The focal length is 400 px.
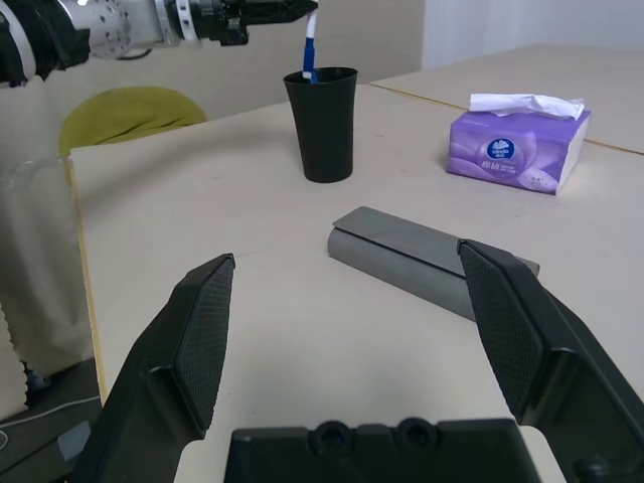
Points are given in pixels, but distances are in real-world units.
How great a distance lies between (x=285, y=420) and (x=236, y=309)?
9.9 cm

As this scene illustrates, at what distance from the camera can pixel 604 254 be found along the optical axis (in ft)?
1.025

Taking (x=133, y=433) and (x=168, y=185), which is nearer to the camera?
(x=133, y=433)

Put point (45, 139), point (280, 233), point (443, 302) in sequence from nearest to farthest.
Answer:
point (443, 302), point (280, 233), point (45, 139)

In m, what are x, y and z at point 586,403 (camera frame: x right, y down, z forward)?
(0.050, 0.030, 0.073)

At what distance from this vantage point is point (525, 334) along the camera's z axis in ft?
0.278

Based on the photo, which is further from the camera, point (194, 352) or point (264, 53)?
point (264, 53)

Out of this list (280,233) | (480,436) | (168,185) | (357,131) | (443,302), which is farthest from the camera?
(357,131)

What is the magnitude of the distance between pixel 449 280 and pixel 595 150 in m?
0.349

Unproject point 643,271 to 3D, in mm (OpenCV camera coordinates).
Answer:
(245, 22, 294)

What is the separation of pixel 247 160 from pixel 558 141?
0.360m

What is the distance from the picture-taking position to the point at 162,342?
8.6 centimetres

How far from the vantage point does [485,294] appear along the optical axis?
0.108m

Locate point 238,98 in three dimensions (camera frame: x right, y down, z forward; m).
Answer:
(-0.227, -0.422, 1.155)

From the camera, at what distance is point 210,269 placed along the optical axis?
4.48 inches

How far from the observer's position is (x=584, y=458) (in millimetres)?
73

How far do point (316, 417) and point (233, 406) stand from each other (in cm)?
4.8

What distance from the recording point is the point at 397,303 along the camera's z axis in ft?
0.938

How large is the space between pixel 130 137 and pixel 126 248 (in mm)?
684

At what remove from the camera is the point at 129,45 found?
1.317 ft

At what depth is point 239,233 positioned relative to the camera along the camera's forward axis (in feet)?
1.241

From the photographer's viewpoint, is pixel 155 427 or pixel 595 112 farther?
pixel 595 112

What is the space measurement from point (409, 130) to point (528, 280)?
1.695ft
